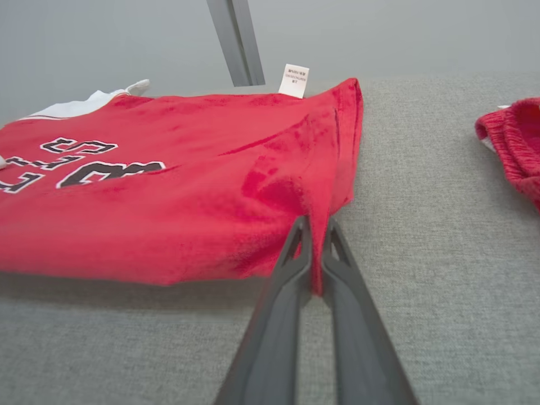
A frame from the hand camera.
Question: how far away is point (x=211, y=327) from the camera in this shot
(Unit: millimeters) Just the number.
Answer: 145

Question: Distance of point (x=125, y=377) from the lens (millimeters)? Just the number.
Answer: 140

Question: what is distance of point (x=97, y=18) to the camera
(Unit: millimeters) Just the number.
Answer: 603

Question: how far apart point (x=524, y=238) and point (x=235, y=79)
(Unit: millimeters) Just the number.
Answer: 637

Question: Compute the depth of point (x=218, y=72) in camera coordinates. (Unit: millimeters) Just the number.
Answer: 648

